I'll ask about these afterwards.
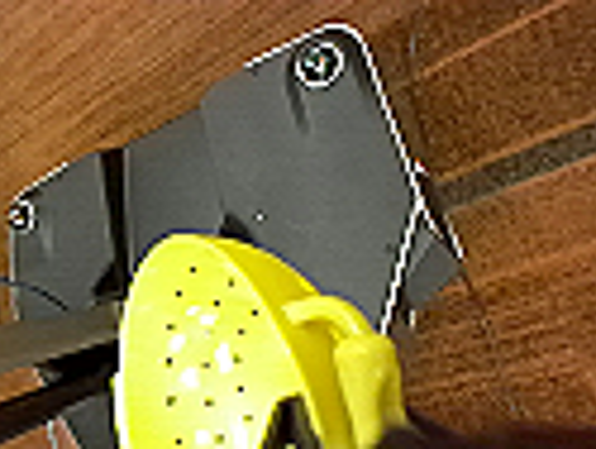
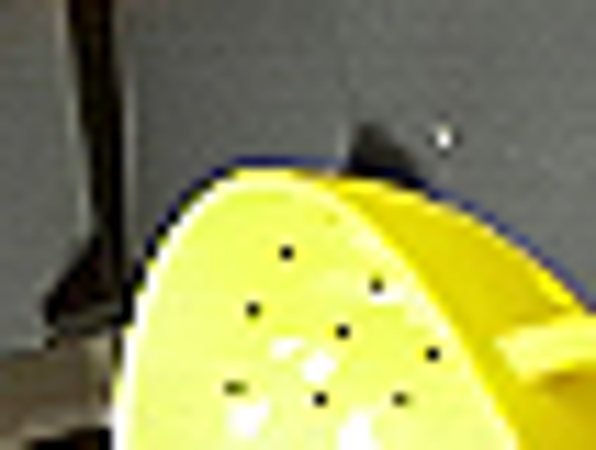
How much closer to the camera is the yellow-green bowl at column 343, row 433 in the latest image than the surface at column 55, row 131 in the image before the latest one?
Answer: 843mm
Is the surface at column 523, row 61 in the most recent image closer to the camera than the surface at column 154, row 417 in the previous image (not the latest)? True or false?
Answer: False
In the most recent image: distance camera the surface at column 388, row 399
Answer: 199mm
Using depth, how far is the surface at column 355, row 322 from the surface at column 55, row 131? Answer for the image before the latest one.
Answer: 1117mm
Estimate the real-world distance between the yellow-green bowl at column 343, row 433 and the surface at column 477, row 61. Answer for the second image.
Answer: 332mm
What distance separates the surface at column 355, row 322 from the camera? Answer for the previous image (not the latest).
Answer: 157mm
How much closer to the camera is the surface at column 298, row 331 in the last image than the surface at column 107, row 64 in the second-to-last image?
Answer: 781mm
